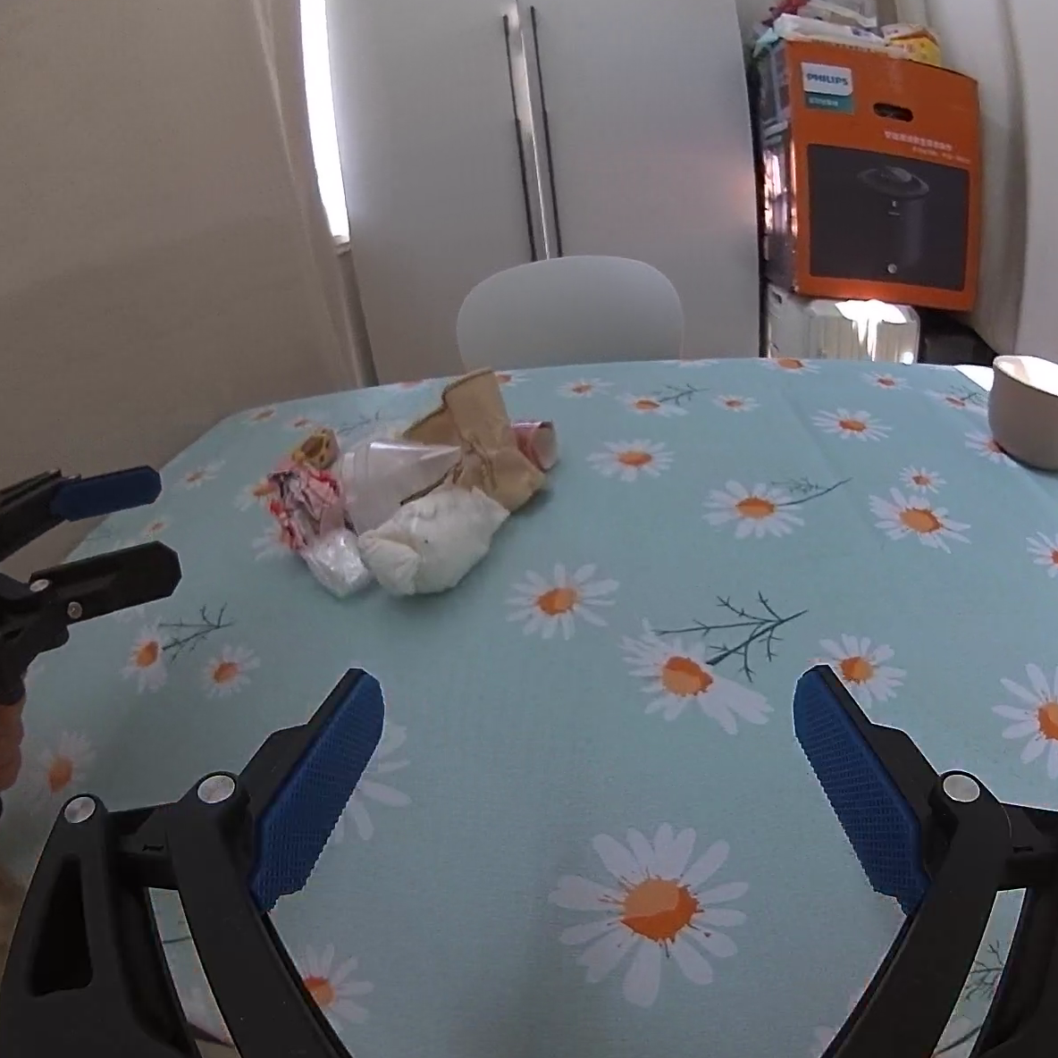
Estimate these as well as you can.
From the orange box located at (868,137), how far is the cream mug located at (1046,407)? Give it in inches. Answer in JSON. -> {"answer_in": 31.7}
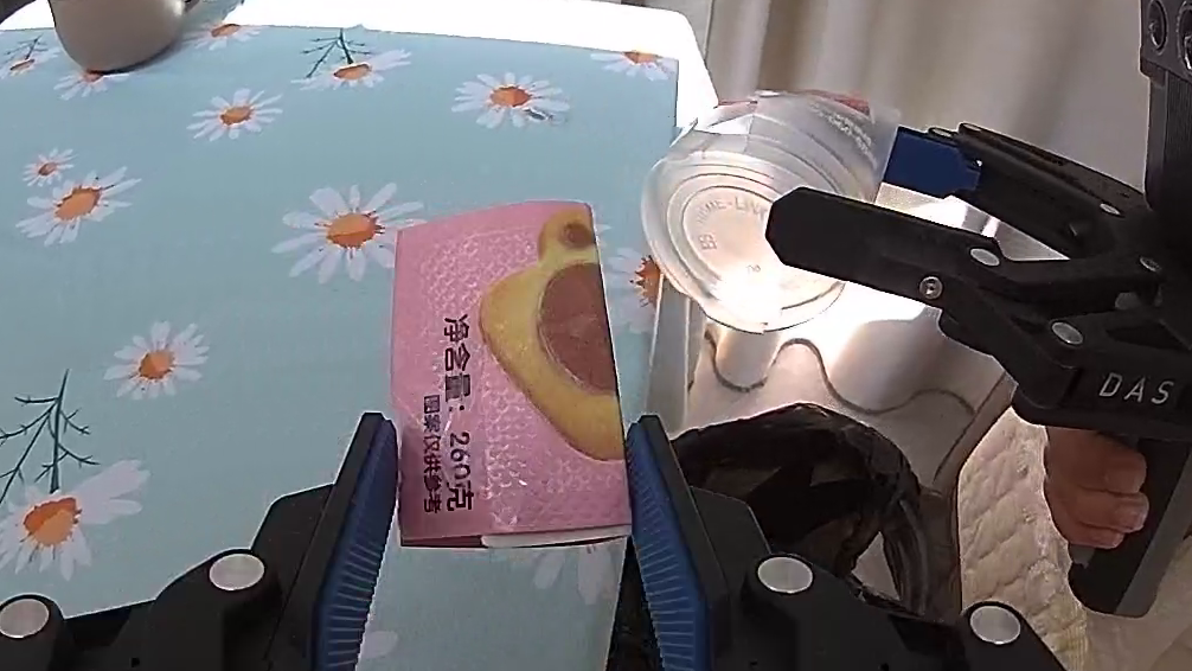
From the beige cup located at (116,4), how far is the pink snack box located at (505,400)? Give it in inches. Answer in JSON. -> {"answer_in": 16.8}
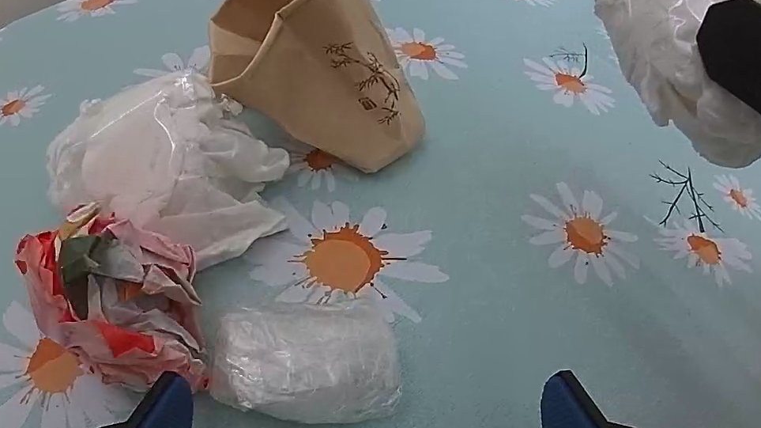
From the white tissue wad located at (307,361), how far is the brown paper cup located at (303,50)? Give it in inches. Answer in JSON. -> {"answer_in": 4.2}
